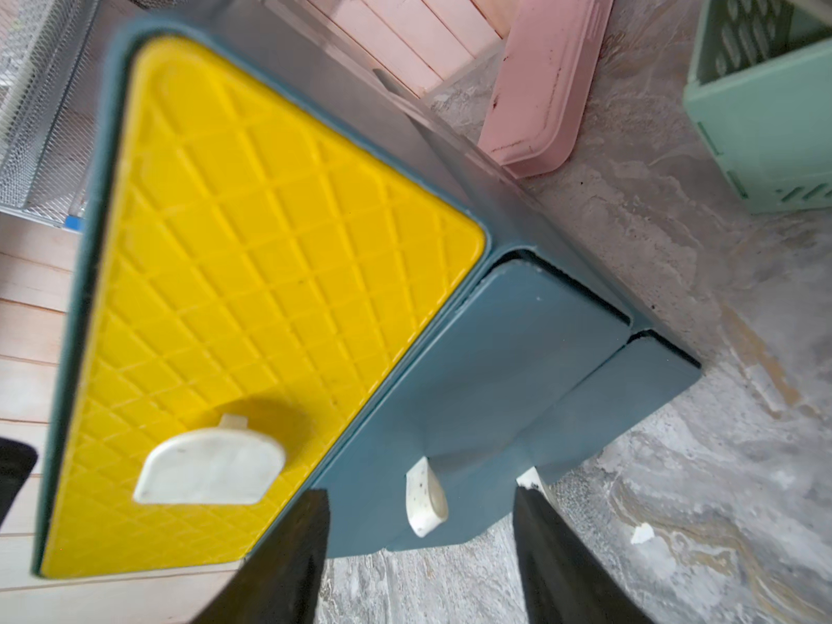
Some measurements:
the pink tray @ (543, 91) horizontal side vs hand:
right
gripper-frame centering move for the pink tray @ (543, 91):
right: 0.09 meters and up: 0.11 meters
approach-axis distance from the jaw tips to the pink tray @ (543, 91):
0.25 meters
